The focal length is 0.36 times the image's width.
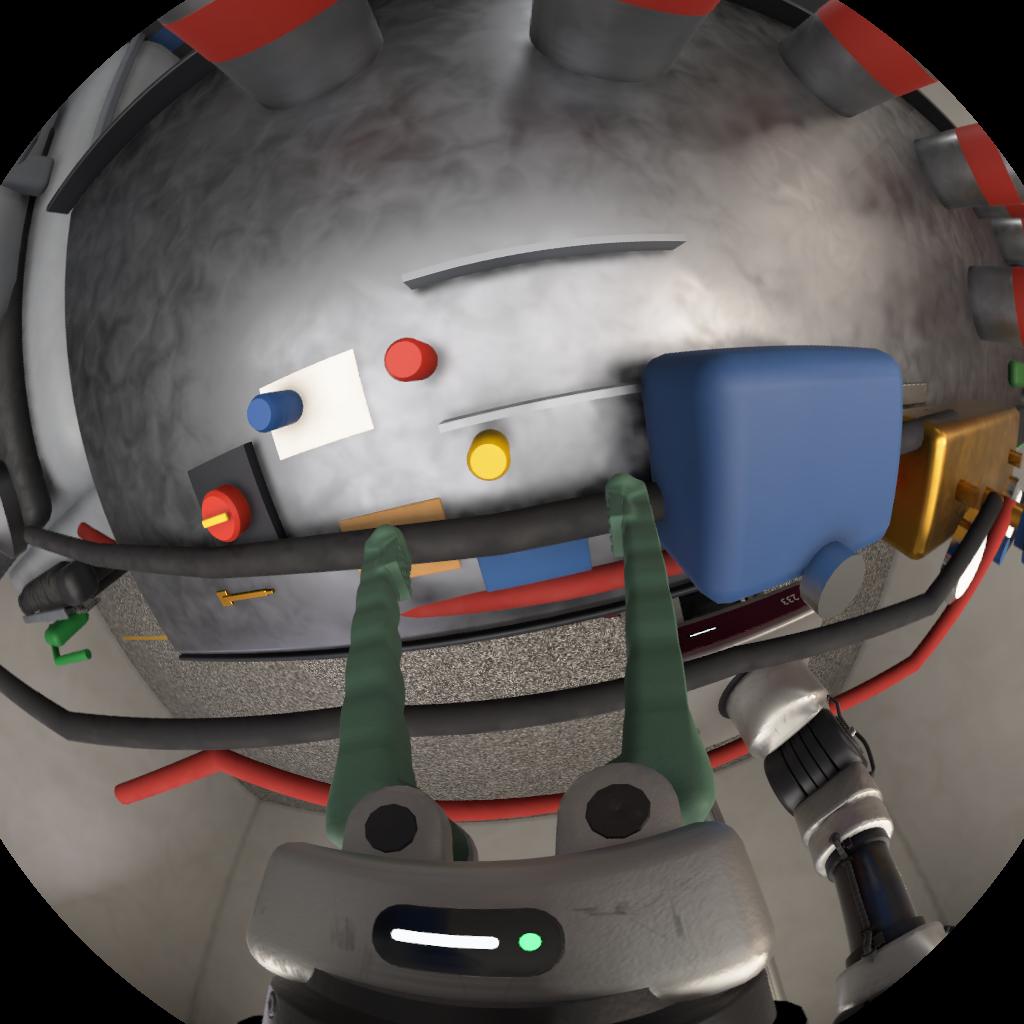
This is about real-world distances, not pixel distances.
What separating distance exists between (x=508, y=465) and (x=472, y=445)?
0.037 metres

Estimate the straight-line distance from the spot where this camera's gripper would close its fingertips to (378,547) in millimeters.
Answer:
60

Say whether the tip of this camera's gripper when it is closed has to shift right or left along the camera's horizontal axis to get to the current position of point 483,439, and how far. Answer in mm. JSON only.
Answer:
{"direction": "left", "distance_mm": 22}

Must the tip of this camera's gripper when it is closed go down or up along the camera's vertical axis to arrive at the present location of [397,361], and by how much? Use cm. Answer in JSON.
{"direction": "up", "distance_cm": 13.3}

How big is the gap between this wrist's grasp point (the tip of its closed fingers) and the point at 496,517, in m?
0.194

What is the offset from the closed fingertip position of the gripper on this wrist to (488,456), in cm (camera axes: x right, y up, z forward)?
(-1.7, 5.3, 14.5)

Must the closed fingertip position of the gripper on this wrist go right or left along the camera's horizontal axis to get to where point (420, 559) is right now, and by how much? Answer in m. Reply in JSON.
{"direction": "left", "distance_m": 0.091}

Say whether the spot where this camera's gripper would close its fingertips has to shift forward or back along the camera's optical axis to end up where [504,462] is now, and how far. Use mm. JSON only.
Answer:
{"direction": "forward", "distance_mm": 147}

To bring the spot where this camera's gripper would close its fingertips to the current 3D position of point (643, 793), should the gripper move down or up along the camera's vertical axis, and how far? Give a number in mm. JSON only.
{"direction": "down", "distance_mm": 36}

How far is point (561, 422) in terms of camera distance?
36.8 cm

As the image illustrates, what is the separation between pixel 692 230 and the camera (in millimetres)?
286

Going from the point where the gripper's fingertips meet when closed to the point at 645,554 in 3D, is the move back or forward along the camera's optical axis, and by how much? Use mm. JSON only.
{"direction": "back", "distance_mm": 68}

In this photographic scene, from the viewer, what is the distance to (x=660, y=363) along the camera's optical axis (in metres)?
0.292

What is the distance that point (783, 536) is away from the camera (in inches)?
9.68

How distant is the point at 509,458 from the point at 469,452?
0.118 feet

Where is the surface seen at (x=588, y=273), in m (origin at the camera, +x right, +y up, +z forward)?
(0.077, 0.241, 0.310)

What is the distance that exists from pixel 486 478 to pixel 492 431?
58 mm

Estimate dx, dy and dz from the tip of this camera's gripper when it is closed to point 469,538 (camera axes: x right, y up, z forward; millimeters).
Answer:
(-38, -21, 185)

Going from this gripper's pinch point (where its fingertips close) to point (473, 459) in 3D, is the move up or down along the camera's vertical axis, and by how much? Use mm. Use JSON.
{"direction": "up", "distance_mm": 51}

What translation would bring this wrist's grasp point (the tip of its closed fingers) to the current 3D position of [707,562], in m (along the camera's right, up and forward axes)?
(0.166, -0.037, 0.099)
